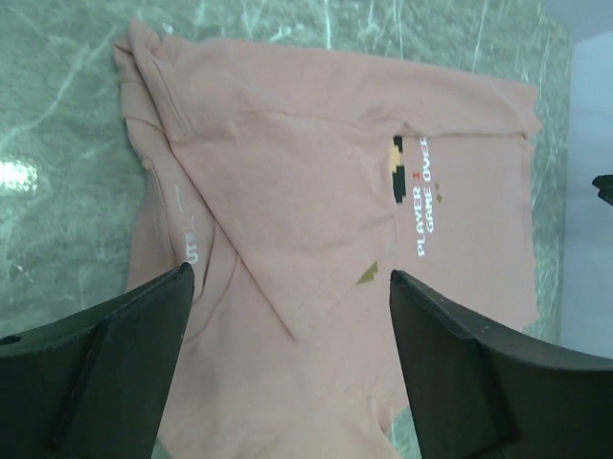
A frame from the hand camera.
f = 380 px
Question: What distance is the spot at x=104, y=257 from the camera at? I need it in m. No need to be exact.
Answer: ~0.23 m

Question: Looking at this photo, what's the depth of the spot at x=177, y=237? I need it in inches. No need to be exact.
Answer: ~10 in

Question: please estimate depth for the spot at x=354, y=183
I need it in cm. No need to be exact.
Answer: ~36 cm

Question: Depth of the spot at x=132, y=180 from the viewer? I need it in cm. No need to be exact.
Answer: ~24 cm

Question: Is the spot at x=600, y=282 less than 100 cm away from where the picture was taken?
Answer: yes

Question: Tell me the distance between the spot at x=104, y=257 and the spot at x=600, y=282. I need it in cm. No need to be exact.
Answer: ~83 cm

